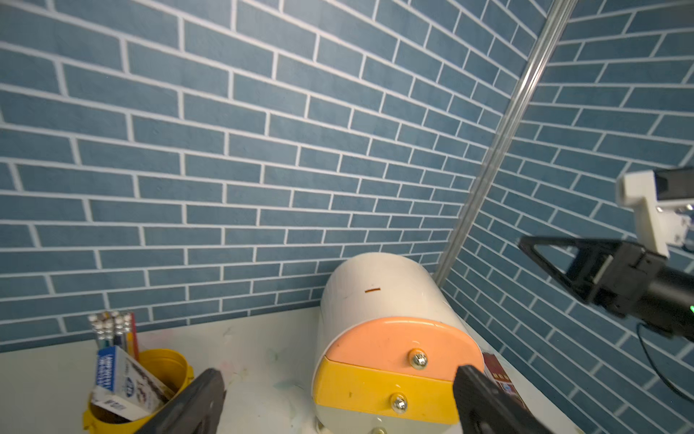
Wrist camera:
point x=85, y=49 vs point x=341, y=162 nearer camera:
point x=85, y=49
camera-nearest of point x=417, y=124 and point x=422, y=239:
point x=417, y=124
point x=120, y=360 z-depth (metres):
0.248
